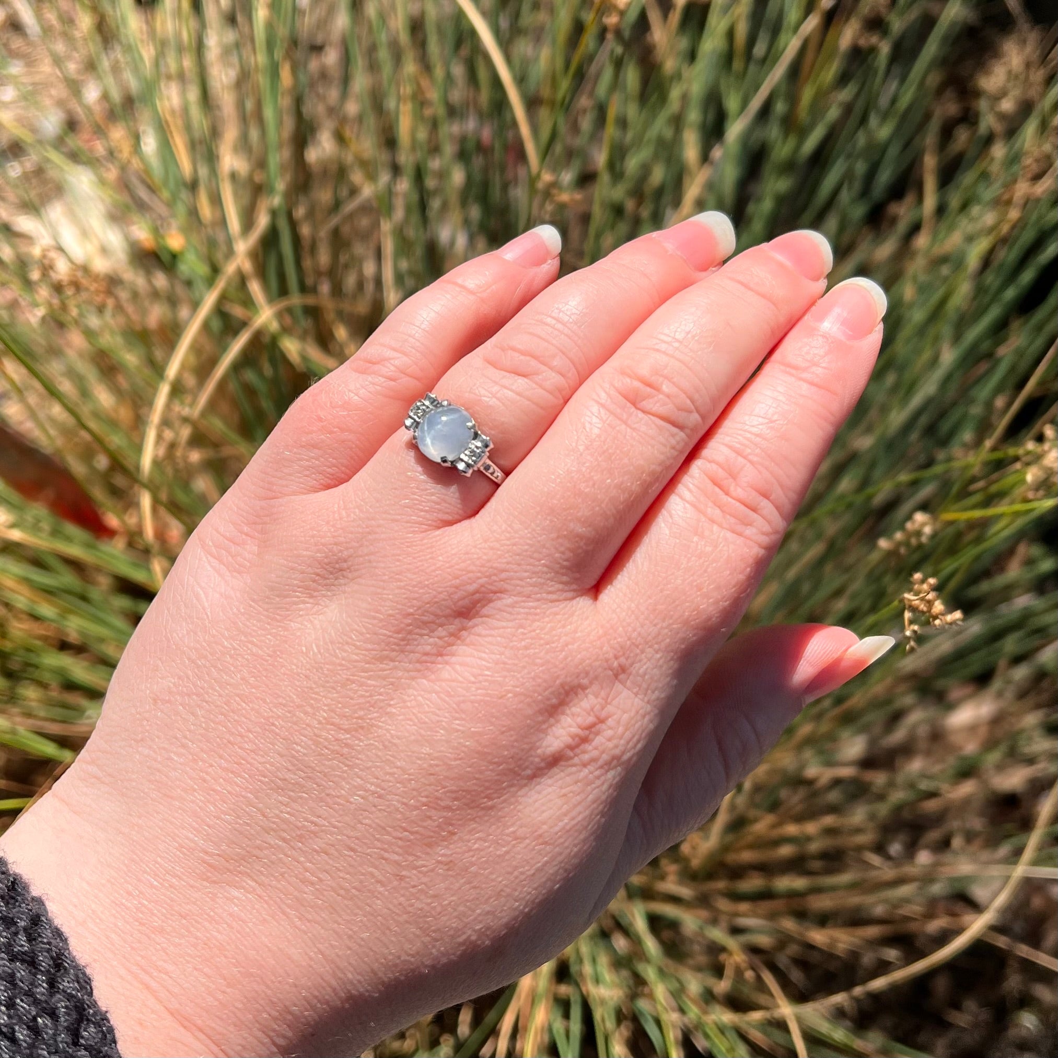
Query: If I'm looking through this camera, how far away is the ring seen at (451, 437)?
a: 113 mm
b: 191 mm
c: 546 mm
d: 323 mm
Result: b: 191 mm
